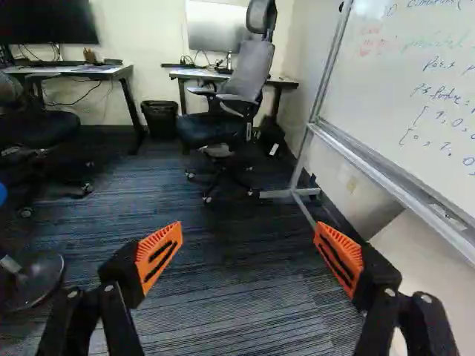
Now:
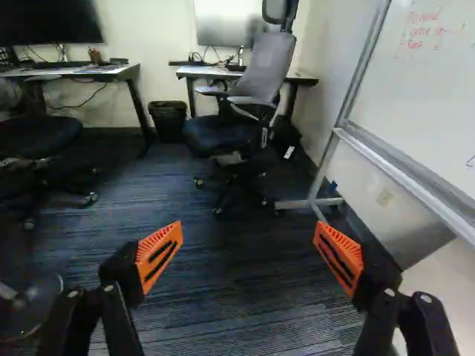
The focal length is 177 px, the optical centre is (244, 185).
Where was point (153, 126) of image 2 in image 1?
[145, 124]
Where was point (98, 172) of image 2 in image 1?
[92, 166]
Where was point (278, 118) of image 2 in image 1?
[265, 119]
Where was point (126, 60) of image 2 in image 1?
[120, 61]
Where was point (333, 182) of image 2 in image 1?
[313, 174]
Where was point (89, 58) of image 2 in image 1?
[84, 59]
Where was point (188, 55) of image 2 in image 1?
[179, 59]
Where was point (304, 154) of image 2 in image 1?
[288, 150]
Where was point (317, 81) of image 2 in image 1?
[297, 84]
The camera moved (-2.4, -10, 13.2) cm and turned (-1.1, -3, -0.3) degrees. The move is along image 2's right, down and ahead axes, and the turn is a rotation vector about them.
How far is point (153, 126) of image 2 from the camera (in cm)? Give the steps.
Same point in image 1: (145, 124)
Lens distortion: small
Corrected for the turn = (145, 124) rotated by (1.1, 3, 0.3) degrees = (157, 121)
Shift in y = 121 - 126 = -5 px, too small to triangulate
Depth ≈ 221.1 cm
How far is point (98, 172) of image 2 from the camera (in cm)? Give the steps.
Same point in image 1: (92, 166)
Lens distortion: small
Corrected for the turn = (92, 166) rotated by (1.1, 3, 0.3) degrees = (107, 163)
Shift in x = 107 - 98 = 9 px, too small to triangulate
Depth ≈ 159.8 cm
